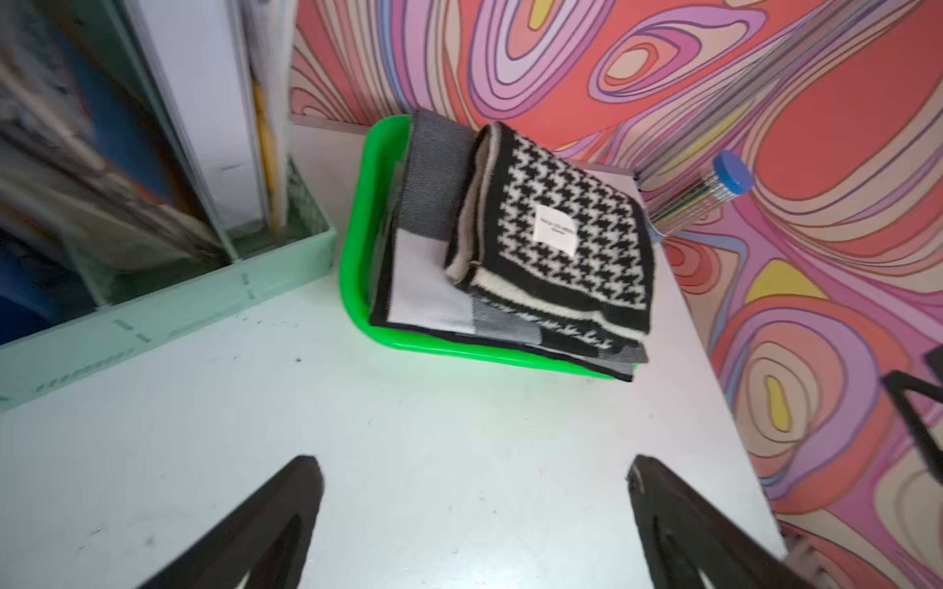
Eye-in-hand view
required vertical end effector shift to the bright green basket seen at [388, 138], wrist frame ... 0.063m up.
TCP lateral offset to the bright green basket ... 0.095m left.
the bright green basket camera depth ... 0.374m.
